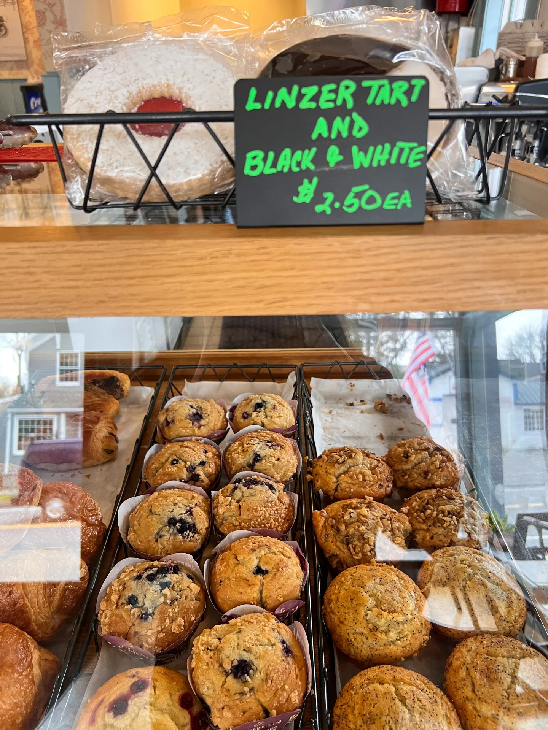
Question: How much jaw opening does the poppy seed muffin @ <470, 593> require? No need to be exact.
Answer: 9 centimeters.

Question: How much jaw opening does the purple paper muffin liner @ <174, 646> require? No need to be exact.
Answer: 8 centimeters.

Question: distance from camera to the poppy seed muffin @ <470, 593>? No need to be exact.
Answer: 52 centimeters.

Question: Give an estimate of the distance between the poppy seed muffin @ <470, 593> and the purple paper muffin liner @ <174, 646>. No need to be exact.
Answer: 22 centimeters.

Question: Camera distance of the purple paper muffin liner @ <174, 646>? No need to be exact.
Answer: 50 centimeters.

